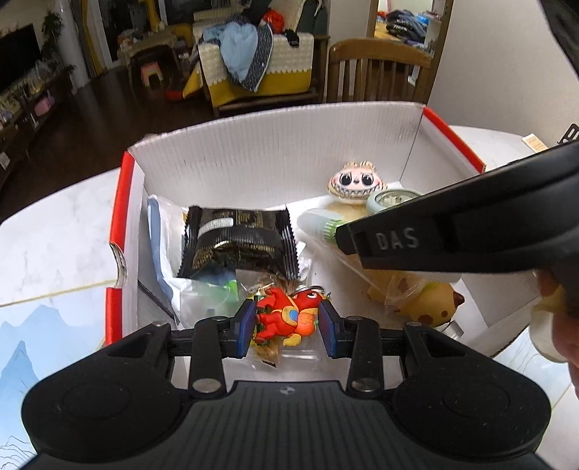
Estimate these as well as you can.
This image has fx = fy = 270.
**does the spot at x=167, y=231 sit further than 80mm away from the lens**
Yes.

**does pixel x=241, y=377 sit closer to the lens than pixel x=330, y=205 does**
Yes.

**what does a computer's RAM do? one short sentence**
It holds the data and programs the computer is actively using so they can be accessed quickly.

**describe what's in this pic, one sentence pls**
A black gripper reaches into an open box with a white interior and red edges, holding a jumble of small items, on a white veined surface with chairs behind.

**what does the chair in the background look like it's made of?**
Wood, by the look of it

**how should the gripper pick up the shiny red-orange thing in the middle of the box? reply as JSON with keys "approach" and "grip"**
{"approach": "come in from above, staying clear of the box walls and nearby items", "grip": "close slowly with light force, since it may be soft or slippery"}

